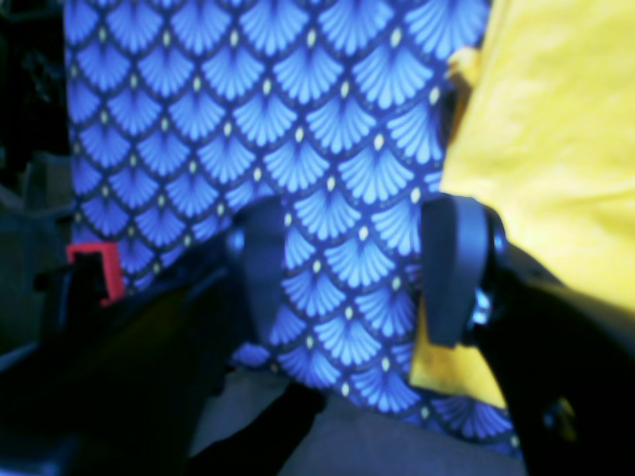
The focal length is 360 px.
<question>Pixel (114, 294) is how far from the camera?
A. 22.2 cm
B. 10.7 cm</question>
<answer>A.</answer>
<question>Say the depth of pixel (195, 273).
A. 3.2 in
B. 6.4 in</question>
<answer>A.</answer>
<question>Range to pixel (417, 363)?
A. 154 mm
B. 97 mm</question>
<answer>A.</answer>
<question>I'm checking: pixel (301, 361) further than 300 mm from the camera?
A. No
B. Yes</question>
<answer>A.</answer>
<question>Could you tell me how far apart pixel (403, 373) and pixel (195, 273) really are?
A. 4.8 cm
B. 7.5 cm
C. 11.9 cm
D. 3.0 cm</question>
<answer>C.</answer>
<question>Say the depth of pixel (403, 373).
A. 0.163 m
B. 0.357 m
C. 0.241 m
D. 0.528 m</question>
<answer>A.</answer>
